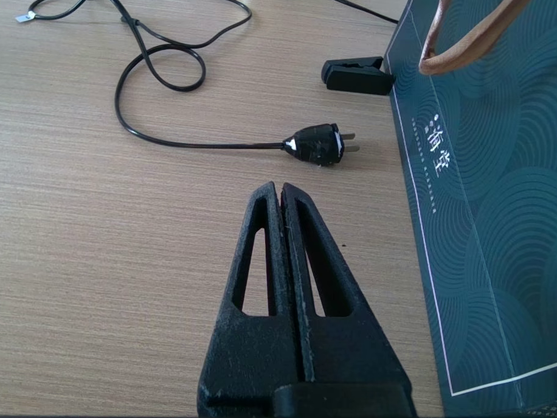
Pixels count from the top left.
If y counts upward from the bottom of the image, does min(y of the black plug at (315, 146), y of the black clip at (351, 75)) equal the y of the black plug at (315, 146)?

Yes.

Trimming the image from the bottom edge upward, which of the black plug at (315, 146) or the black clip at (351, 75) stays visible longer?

The black clip.

